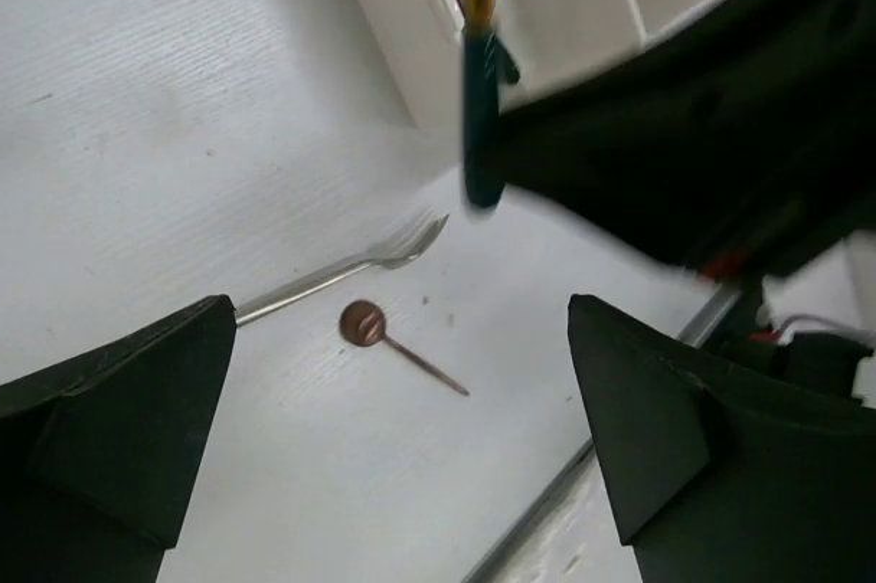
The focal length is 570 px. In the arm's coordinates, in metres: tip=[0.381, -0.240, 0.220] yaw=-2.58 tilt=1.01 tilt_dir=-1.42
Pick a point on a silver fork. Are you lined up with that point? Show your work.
Silver fork: pixel (409, 243)
Where the gripper would land, going straight down: (219, 274)
Error right in the picture ≈ 0.127 m
Error up in the picture ≈ 0.017 m
Picture right, in the arm's axes = (cos(yaw), sin(yaw)) = (cos(-2.58), sin(-2.58)) = (-0.846, -0.533)
Picture up, in the arm's axes = (-sin(yaw), cos(yaw)) = (0.533, -0.846)
Move = error right × picture right + error up × picture up = 0.127 × (-0.846, -0.533) + 0.017 × (0.533, -0.846) = (-0.098, -0.082) m
New position = tip + move = (0.381, -0.240) + (-0.098, -0.082) = (0.283, -0.322) m
Distance to move = √((-0.098)² + (-0.082)²) = 0.128 m
Lined up (within 0.02 m)? 0.128 ≥ 0.02, so no
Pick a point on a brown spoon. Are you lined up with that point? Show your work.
Brown spoon: pixel (362, 324)
Where the gripper would land, going straight down: (219, 274)
Error right in the picture ≈ 0.090 m
Error up in the picture ≈ -0.035 m
Picture right, in the arm's axes = (cos(yaw), sin(yaw)) = (cos(-2.58), sin(-2.58)) = (-0.846, -0.533)
Picture up, in the arm's axes = (-sin(yaw), cos(yaw)) = (0.533, -0.846)
Move = error right × picture right + error up × picture up = 0.090 × (-0.846, -0.533) + (-0.035) × (0.533, -0.846) = (-0.095, -0.018) m
New position = tip + move = (0.381, -0.240) + (-0.095, -0.018) = (0.286, -0.258) m
Distance to move = √((-0.095)² + (-0.018)²) = 0.097 m
Lined up (within 0.02 m)? 0.097 ≥ 0.02, so no
